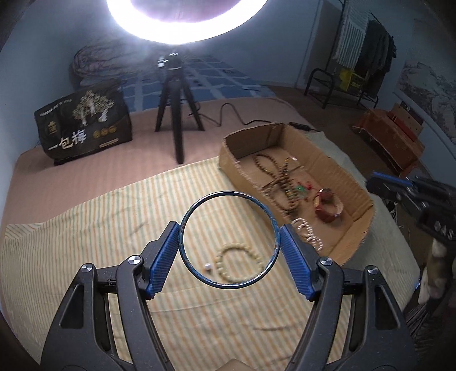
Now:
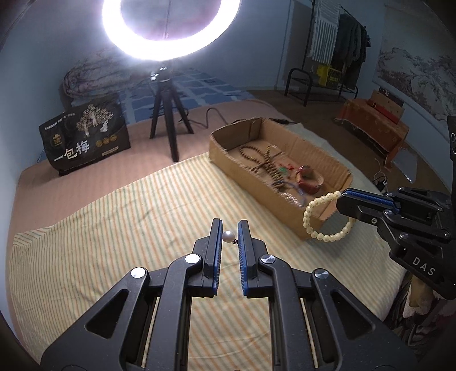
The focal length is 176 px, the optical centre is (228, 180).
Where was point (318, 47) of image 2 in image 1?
[344, 51]
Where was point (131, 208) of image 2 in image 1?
[123, 217]
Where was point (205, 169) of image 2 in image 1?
[212, 178]
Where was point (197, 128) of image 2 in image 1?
[208, 125]
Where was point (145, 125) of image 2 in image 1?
[151, 115]
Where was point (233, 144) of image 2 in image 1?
[248, 150]
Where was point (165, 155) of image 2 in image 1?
[168, 154]
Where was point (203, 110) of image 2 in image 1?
[218, 104]
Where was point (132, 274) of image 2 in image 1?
on the gripper
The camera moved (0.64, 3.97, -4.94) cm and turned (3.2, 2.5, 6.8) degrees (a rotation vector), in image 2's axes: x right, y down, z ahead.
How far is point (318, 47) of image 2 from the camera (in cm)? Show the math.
In image 1: (344, 51)
Lens distortion: too large to triangulate
Estimated depth ≈ 132.5 cm
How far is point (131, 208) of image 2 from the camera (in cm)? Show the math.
In image 1: (123, 217)
Lens distortion: too large to triangulate
Estimated depth ≈ 27.0 cm
